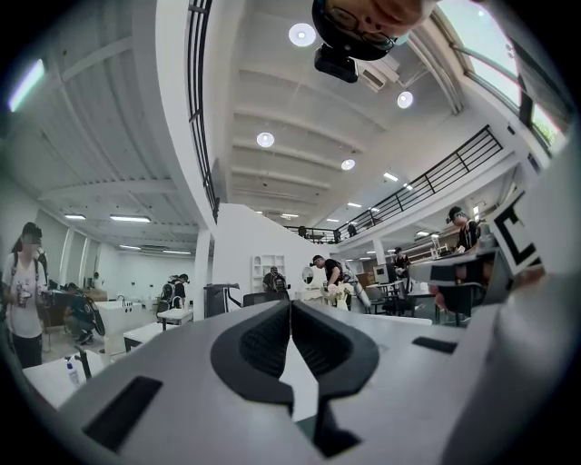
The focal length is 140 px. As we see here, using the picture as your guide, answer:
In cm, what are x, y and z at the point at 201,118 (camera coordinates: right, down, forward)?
(-162.0, -208.9, 182.9)

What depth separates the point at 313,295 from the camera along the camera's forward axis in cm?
401.4

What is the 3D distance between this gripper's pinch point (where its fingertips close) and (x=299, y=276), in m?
4.70

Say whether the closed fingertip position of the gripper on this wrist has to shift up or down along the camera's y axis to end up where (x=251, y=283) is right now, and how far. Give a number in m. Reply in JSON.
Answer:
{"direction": "down", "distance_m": 1.498}

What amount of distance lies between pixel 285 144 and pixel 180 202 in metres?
4.98

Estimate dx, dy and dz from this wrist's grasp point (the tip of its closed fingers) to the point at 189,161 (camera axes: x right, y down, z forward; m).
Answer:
(-1.409, -1.039, 1.420)

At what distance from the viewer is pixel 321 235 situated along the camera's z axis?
8.01 metres

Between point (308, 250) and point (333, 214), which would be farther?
point (333, 214)

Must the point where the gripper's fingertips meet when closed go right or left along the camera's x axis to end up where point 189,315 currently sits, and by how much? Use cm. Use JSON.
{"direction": "left", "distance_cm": 217.7}

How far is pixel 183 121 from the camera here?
1.08 m

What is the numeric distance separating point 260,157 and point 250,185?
2.03 meters

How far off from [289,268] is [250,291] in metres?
1.45

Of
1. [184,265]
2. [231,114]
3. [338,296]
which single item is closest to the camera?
[338,296]

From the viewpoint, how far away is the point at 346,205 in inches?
341.18

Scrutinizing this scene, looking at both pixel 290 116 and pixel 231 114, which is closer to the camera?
pixel 231 114

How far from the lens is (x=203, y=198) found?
248.7 cm

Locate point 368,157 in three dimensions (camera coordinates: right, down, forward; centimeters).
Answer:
(383.0, -367.1, 574.8)

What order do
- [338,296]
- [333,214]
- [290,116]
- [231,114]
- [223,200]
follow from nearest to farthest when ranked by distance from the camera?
[338,296] < [231,114] < [290,116] < [223,200] < [333,214]

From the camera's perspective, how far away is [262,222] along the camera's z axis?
15.660ft

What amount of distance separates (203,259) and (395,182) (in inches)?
370.89

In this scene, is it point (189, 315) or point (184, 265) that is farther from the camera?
point (184, 265)

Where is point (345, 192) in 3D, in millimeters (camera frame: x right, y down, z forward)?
(3247, -2356, 7595)

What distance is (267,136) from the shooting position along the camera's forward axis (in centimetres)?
377.9

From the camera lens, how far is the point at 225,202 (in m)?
6.81

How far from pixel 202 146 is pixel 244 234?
9.206 ft

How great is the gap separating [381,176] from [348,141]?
7.853ft

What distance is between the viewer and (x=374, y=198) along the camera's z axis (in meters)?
7.92
